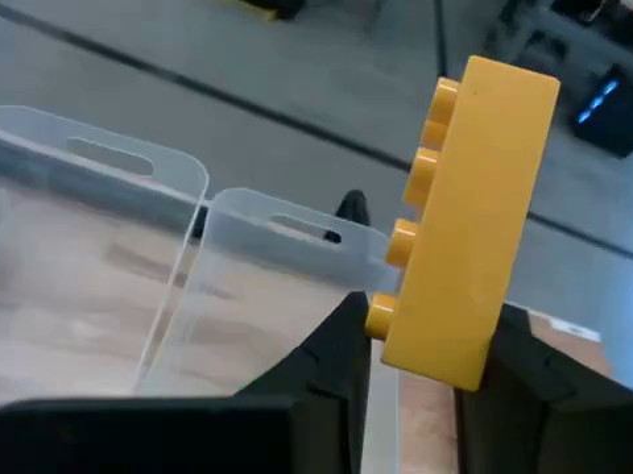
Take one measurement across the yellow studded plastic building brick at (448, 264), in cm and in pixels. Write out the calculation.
True span ≈ 6.6 cm
Edge pixels: (416, 373), (507, 65)
Span in pixels = √((507 - 416)² + (373 - 65)²) = 321 px
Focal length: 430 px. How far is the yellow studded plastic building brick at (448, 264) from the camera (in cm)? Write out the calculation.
Distance = focal length × true span / span in pixels = 430 × 6.6 / 321 = 8.8 cm
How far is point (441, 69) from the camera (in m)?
2.957
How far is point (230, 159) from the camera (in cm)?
163.7
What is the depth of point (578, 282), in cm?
202.4
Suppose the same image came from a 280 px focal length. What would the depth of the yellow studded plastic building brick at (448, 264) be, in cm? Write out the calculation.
Distance = focal length × true span / span in pixels = 280 × 6.6 / 321 = 5.8 cm
